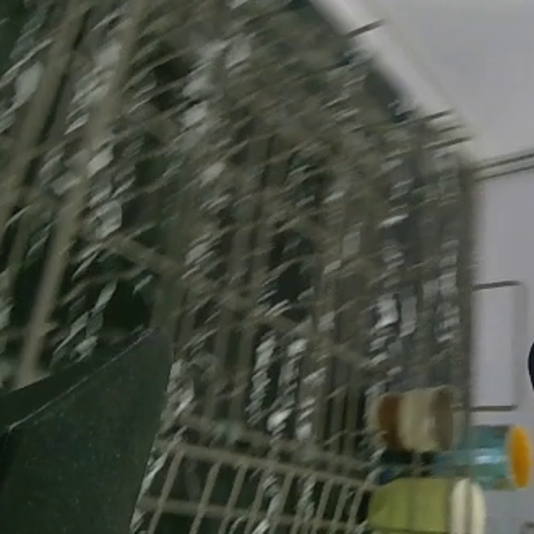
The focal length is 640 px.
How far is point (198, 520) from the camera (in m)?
0.529
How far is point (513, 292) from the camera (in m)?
1.068
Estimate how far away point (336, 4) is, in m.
0.841
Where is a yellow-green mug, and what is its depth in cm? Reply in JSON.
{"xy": [426, 516], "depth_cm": 67.3}
